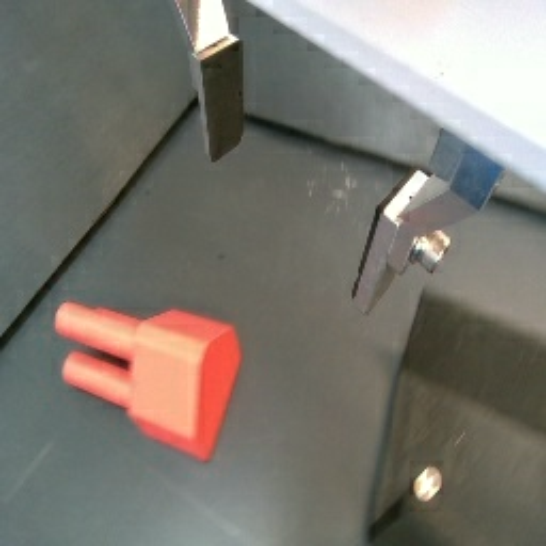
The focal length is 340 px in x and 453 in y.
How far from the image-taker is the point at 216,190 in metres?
0.30

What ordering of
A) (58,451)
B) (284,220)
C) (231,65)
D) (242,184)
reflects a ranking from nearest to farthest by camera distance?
(231,65) → (58,451) → (284,220) → (242,184)

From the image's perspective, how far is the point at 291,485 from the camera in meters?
0.18

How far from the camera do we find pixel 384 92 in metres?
0.29

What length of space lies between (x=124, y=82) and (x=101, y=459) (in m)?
0.24

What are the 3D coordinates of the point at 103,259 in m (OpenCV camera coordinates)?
(-0.130, -0.010, 0.266)

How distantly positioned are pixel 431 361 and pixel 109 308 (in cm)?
21.9

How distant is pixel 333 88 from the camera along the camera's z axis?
1.004 ft

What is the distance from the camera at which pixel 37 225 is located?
0.812 ft

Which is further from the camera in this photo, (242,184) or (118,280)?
(242,184)

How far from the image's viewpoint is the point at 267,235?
0.888 feet

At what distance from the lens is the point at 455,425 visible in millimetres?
188

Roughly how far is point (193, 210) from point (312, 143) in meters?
0.13

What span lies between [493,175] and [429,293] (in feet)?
0.39

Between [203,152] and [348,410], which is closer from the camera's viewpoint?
[348,410]

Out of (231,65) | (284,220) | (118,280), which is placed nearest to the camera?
(231,65)

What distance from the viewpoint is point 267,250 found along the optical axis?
10.37 inches

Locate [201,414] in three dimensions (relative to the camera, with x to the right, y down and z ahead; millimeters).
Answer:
(-34, 54, 173)

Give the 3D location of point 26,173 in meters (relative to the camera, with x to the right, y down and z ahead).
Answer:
(-0.179, -0.057, 0.246)

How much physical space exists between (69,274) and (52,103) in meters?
0.10

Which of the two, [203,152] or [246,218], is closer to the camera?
[246,218]

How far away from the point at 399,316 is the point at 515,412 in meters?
0.07

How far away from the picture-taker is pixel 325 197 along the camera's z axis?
0.948ft
